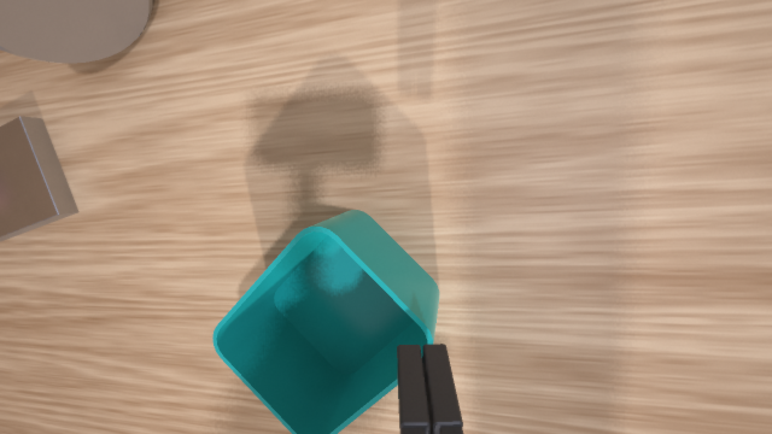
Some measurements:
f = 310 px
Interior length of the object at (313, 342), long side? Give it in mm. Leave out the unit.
89
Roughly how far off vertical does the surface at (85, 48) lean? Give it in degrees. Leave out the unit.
0
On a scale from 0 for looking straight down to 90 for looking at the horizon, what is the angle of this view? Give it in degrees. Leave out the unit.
15
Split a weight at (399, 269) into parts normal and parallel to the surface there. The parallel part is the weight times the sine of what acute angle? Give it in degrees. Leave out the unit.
90
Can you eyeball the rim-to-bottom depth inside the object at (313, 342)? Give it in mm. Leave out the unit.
52
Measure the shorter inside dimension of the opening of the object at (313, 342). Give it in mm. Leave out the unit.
75
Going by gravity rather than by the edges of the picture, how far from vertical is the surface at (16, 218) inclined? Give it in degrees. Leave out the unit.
90
